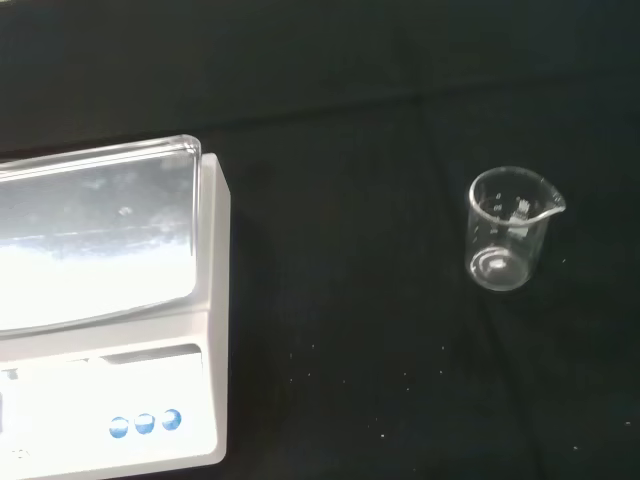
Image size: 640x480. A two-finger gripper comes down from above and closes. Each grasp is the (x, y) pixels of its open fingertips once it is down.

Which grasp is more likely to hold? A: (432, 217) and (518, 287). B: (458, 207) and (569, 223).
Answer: B

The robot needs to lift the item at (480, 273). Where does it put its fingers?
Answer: [[450, 213], [575, 233]]

